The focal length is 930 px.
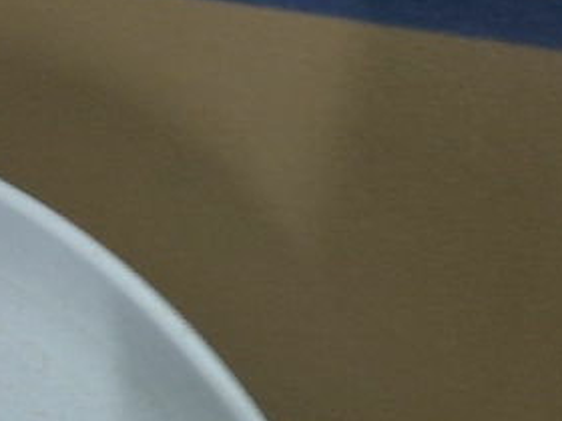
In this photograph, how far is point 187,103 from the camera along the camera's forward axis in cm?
17.6

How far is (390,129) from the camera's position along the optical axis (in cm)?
16.8

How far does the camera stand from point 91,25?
0.588 ft

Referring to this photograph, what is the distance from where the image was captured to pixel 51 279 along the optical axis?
0.561 feet

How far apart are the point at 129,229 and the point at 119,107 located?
0.023 metres

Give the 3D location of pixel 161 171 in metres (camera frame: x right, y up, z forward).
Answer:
(-0.022, 0.007, 0.177)

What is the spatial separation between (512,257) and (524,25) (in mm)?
40

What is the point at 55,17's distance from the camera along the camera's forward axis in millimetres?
180

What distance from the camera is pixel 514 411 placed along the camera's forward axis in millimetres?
164

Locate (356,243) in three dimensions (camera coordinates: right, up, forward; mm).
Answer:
(14, -6, 170)

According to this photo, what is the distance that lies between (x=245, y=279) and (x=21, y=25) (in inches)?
2.54

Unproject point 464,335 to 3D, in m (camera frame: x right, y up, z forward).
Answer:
(0.033, -0.023, 0.166)

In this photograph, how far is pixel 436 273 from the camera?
16.7 cm

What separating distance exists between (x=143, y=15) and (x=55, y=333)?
6.2cm

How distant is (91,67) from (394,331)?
7.5cm

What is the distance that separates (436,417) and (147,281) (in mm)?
60

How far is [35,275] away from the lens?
17.2 cm

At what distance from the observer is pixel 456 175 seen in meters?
0.166
